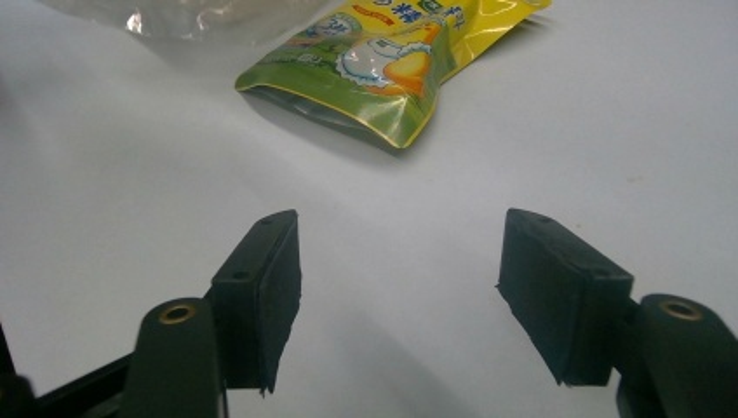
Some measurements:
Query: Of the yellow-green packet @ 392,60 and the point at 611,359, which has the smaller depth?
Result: The point at 611,359.
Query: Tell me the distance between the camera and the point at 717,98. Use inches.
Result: About 9 in.
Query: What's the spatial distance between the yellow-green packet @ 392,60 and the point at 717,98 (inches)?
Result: About 8 in.
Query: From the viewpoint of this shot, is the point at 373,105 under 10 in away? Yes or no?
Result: Yes.
